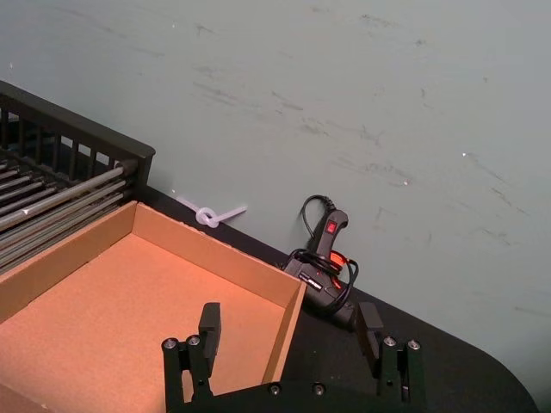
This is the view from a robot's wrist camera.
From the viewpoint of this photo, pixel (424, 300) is 40 centimetres away.
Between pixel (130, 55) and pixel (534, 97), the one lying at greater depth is pixel (130, 55).
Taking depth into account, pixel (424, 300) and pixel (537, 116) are 22 centimetres apart.
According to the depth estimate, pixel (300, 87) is 36 centimetres from the camera.
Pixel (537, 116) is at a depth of 30 centimetres.
